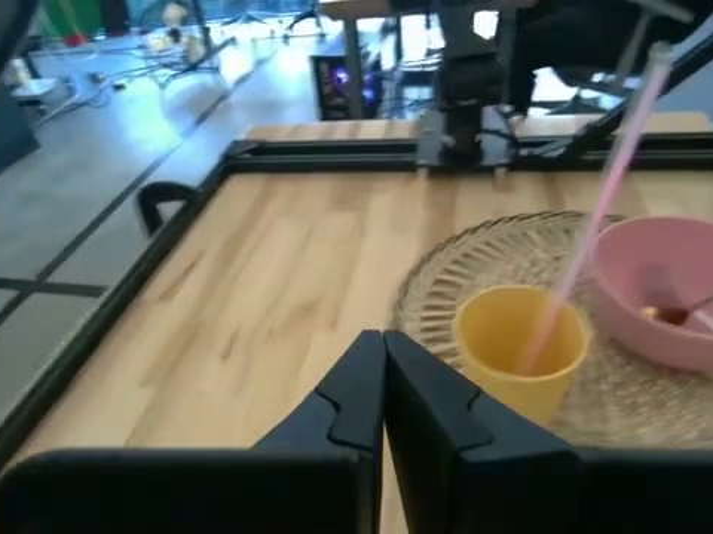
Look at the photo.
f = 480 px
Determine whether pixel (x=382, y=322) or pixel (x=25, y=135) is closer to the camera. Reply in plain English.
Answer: Of the two, pixel (x=382, y=322) and pixel (x=25, y=135), the one nearest the camera is pixel (x=382, y=322).
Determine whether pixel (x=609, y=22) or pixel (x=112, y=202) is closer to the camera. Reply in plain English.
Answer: Of the two, pixel (x=609, y=22) and pixel (x=112, y=202), the one nearest the camera is pixel (x=609, y=22).
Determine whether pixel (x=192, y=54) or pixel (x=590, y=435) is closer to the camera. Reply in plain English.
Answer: Of the two, pixel (x=192, y=54) and pixel (x=590, y=435), the one nearest the camera is pixel (x=590, y=435).
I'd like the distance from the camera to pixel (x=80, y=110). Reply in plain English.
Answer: The z-distance from the camera to pixel (x=80, y=110) is 4.01 meters.
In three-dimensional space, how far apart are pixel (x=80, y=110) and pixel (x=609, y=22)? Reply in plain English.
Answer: The segment joining pixel (x=80, y=110) and pixel (x=609, y=22) has a length of 3.95 meters.
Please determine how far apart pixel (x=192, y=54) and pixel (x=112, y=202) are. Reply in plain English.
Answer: The actual distance between pixel (x=192, y=54) and pixel (x=112, y=202) is close to 2.42 meters.
